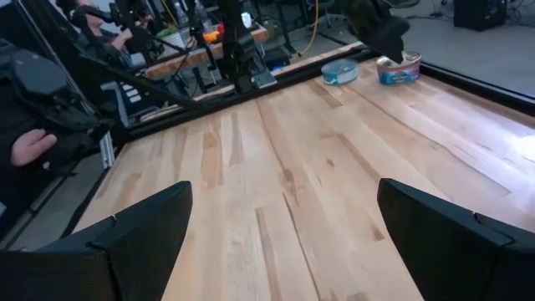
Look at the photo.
### What's the minimum gripper opening that fits around the small round tuna can at <338, 70>?
3.1 inches

### From where this photo was taken, how far away is the small round tuna can at <338, 70>?
25.2 inches

